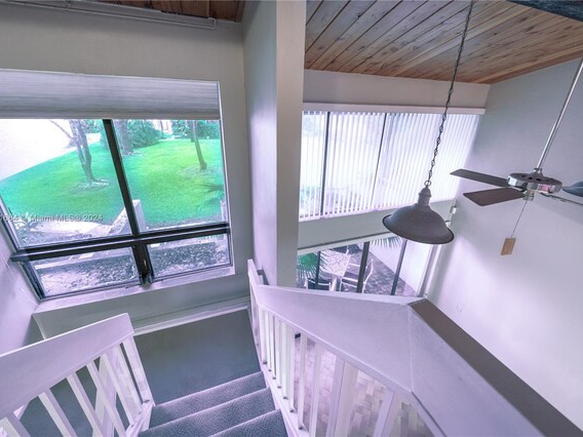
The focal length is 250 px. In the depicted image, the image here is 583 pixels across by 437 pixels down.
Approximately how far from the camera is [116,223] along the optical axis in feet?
8.79

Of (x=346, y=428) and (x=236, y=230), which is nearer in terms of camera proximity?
(x=346, y=428)

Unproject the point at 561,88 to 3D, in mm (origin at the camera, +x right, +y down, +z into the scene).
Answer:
(2717, -1302, 2441)

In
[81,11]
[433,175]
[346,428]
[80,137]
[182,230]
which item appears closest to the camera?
[346,428]

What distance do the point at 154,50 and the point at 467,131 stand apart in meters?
3.75

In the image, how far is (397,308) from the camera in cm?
58

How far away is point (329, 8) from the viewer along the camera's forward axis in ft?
5.52

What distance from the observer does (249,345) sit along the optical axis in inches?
117

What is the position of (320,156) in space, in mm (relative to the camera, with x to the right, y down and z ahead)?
(324, -672, 2727)

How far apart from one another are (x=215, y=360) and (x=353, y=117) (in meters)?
3.05

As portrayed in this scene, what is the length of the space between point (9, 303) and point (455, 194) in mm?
5270

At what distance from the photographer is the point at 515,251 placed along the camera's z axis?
296 cm

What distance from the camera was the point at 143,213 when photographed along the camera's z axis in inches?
108

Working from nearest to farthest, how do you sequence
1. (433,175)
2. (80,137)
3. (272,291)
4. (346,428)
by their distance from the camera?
(346,428)
(272,291)
(80,137)
(433,175)

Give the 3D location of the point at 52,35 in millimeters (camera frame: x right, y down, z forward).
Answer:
(-1724, -1328, 1895)

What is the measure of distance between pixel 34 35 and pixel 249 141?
1651mm

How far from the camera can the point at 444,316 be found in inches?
19.9

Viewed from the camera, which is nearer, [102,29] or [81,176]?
[102,29]

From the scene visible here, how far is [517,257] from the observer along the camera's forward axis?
9.65 feet

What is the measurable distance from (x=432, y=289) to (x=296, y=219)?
11.8 feet

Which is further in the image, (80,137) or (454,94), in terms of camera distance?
(454,94)

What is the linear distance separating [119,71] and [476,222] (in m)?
4.36

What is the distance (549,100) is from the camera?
2559 mm
